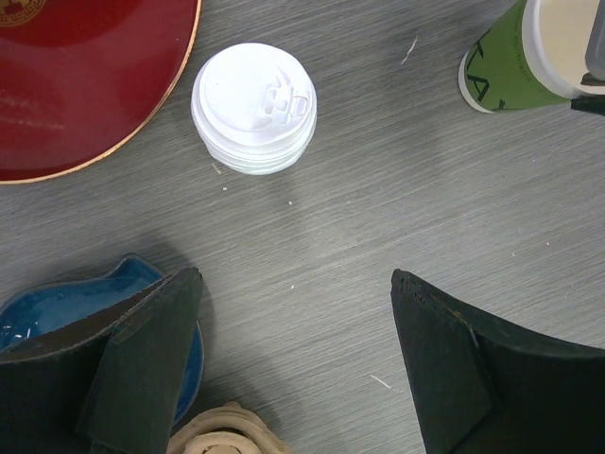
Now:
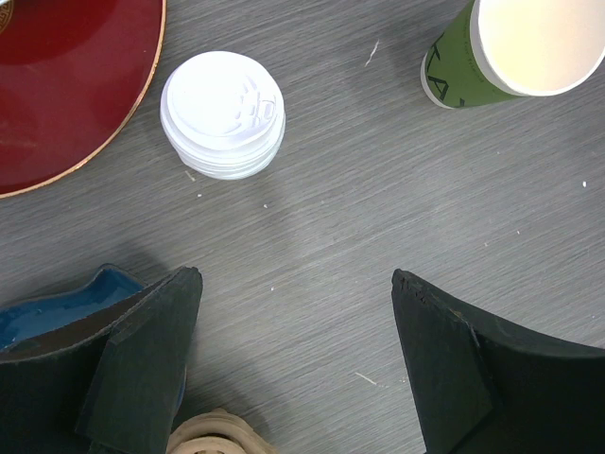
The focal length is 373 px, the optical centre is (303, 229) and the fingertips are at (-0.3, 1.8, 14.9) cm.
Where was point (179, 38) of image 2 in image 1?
[212, 27]
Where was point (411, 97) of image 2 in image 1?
[447, 99]
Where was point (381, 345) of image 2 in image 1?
[398, 350]
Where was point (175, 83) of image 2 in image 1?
[207, 74]
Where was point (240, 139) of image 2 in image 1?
[270, 135]
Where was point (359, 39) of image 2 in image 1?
[397, 35]
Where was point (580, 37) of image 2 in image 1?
out of view
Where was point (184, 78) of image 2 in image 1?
[217, 69]
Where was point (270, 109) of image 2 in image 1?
[303, 106]
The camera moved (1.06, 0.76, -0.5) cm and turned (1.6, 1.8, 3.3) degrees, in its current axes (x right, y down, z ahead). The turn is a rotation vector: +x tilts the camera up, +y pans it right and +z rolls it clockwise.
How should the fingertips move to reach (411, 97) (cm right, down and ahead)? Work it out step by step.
Same point in image 1: (447, 99)
Lens distortion: small
Without the rotation = (447, 99) rotated by (-1.6, -1.8, -3.3) degrees = (425, 104)
Shift in x = 425 - 411 = 14 px
Pixels from centre = 425 - 303 = 122 px
Depth = (focal length * move right - pixels from centre * move ahead) / shift = (373 * 1.06 - 122 * (-0.5)) / 14 = (395.38 - (-61)) / 14 = 456.38 / 14 = 32.6 cm
Right of the camera = (x - centre x) * depth / focal length = (411 - 303) * 32.6 / 373 = 9.4 cm
Down from the camera = (y - centre y) * depth / focal length = (97 - 229) * 32.6 / 373 = -11.5 cm
Offset = (right, down, depth) - fingertips = (9.4, -11.5, 32.6) - (-0.3, 1.8, 14.9) = (9.7, -13.3, 17.7) cm
If I closed now, would that point be between the fingertips? no
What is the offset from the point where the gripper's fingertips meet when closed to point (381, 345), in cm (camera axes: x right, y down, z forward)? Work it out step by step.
Same point in image 1: (398, 350)
Lens distortion: small
Without the rotation = (398, 350) rotated by (-1.6, -1.8, -3.3) degrees = (394, 355)
Shift in x = 394 - 381 = 13 px
Pixels from centre = 394 - 303 = 91 px
Depth = (focal length * move right - pixels from centre * move ahead) / shift = (373 * 1.06 - 91 * (-0.5)) / 13 = (395.38 - (-45.5)) / 13 = 440.88 / 13 = 33.9 cm
Right of the camera = (x - centre x) * depth / focal length = (381 - 303) * 33.9 / 373 = 7.1 cm
Down from the camera = (y - centre y) * depth / focal length = (345 - 229) * 33.9 / 373 = 10.5 cm
Offset = (right, down, depth) - fingertips = (7.1, 10.5, 33.9) - (-0.3, 1.8, 14.9) = (7.4, 8.7, 19.0) cm
If I closed now, would that point be between the fingertips? no
